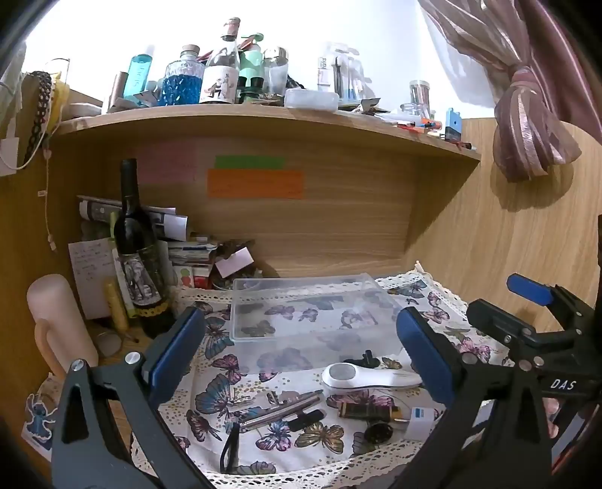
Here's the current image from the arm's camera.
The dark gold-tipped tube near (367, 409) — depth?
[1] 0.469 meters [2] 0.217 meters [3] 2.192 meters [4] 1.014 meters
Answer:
[2] 0.217 meters
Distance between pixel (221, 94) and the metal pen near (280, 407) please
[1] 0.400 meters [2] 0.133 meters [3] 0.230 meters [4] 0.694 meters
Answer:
[1] 0.400 meters
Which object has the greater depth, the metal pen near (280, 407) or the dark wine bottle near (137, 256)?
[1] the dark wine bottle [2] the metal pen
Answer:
[1] the dark wine bottle
